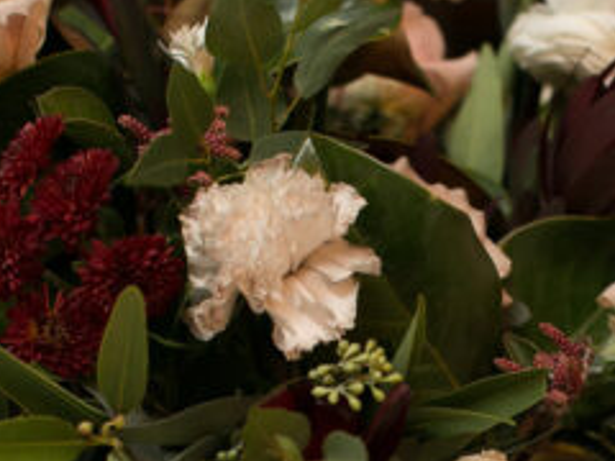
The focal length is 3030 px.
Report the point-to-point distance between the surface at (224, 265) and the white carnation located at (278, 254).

1.9 centimeters

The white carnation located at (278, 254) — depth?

104.3 centimeters

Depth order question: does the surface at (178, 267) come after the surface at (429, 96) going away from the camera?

no

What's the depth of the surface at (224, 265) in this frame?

104.7 centimeters

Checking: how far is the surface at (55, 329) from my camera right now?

105.8 centimeters

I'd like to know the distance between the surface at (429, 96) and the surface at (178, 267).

23.0 centimeters

